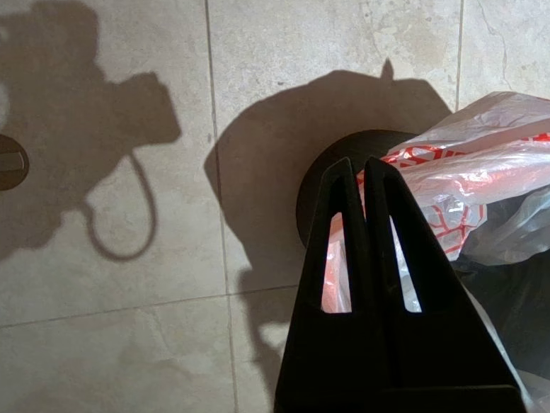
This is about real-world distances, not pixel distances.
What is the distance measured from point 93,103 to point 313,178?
25.3cm

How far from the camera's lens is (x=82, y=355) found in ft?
1.86

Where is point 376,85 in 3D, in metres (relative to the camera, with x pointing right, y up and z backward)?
(0.122, 0.145, -0.541)

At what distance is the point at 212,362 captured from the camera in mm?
596

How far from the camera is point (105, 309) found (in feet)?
1.83

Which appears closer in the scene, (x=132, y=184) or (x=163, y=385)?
(x=132, y=184)

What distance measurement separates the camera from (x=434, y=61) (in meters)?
0.55

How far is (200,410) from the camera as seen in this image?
611mm

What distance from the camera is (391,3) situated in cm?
51.8

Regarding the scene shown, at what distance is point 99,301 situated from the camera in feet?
1.81

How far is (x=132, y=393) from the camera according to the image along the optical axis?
1.935ft

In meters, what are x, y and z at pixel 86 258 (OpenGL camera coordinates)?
(-0.208, -0.058, -0.538)

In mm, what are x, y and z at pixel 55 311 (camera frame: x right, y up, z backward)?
(-245, -118, -548)

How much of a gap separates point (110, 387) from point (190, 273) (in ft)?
0.56

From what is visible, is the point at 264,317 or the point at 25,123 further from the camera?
the point at 264,317

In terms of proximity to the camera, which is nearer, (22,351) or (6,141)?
(6,141)

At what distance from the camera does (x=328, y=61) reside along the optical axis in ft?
1.72

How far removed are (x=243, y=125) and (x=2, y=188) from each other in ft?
0.84

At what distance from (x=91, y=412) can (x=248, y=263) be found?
26.2 centimetres

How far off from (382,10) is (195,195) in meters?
0.30

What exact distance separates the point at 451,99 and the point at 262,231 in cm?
28.9
